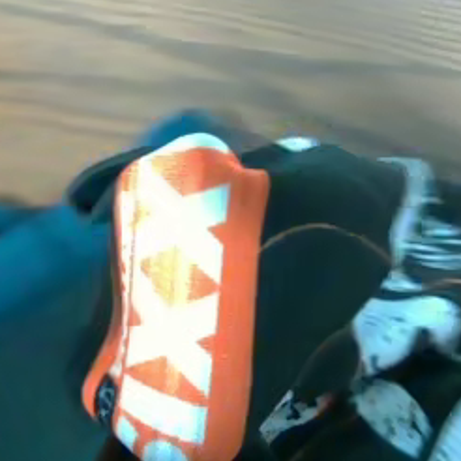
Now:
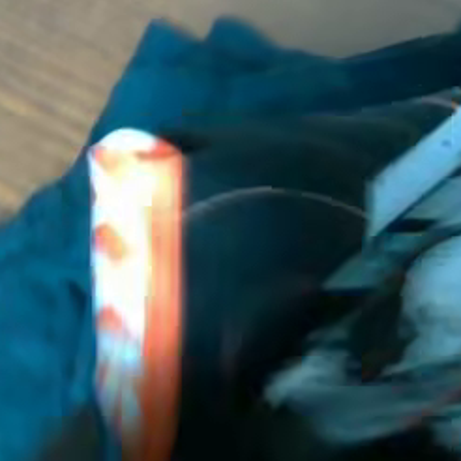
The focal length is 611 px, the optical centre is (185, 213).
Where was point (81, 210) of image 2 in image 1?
out of view
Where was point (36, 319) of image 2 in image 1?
out of view
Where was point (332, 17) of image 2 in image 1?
[71, 174]
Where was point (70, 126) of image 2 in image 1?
out of view
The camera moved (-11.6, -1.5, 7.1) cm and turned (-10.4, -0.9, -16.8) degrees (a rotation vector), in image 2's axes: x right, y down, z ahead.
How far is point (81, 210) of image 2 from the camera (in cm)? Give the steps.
In image 1: out of view, so can't triangulate
Depth by eye ≈ 23.0 cm
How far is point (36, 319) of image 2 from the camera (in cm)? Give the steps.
In image 1: out of view, so can't triangulate
Depth by eye ≈ 22.2 cm
